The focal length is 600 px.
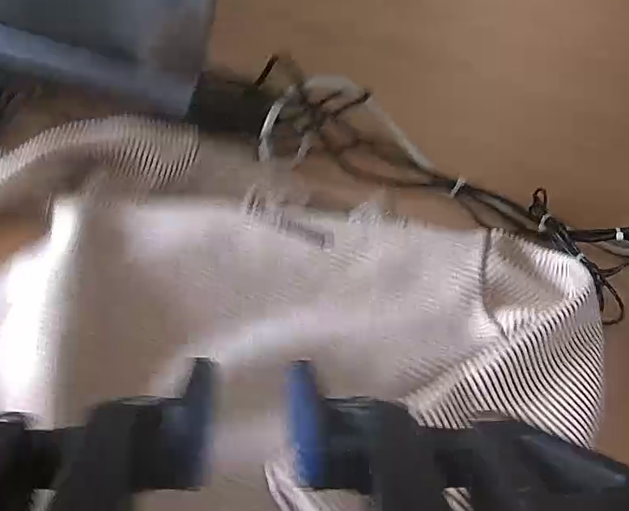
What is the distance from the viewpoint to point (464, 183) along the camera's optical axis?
1.715 feet

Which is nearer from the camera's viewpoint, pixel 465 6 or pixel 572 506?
pixel 572 506

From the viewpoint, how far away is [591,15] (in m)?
0.44

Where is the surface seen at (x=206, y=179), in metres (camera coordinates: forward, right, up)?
(0.402, -0.072, 0.051)

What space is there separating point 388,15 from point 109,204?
1.023ft

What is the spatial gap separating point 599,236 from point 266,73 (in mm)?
313

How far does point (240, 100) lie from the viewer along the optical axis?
1.739 ft

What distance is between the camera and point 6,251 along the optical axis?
329 mm

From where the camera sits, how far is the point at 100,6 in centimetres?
38.2

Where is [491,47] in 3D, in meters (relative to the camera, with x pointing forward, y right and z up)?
(0.484, 0.154, 0.175)

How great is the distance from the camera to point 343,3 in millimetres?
509

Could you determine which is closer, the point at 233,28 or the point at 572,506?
the point at 572,506

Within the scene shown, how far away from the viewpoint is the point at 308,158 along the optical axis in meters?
0.51

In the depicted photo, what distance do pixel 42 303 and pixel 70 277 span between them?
22mm

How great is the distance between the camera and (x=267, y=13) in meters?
0.54

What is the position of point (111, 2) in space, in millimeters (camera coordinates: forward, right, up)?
(378, -137, 176)

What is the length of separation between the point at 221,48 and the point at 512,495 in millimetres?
559

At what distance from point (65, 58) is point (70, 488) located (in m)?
0.41

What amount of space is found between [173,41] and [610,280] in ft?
1.21

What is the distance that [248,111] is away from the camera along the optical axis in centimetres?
53.1
